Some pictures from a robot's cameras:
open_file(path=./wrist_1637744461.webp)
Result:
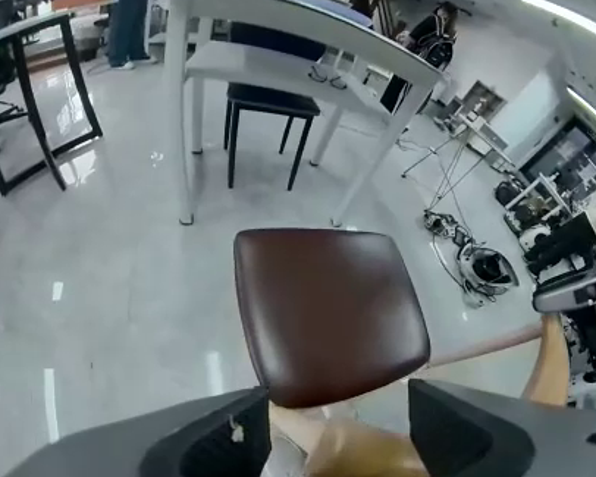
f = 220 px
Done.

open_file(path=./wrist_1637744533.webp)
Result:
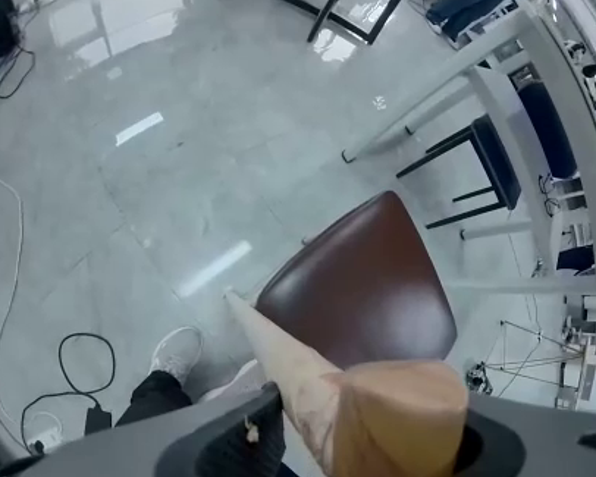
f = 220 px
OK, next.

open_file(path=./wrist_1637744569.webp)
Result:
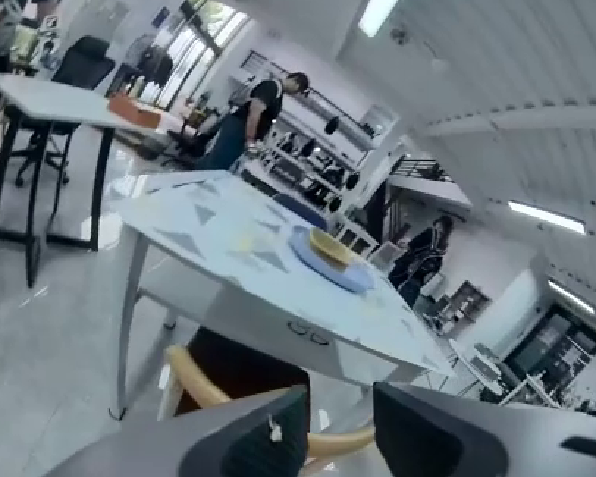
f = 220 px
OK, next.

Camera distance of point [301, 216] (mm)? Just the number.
1027
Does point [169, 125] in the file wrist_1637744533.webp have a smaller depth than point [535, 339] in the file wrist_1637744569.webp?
Yes
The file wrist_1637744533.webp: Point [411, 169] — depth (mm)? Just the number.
920
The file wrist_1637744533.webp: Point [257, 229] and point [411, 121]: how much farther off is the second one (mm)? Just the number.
375
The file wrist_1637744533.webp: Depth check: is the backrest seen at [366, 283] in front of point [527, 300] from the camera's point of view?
Yes
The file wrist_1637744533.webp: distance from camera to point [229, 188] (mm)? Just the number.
748
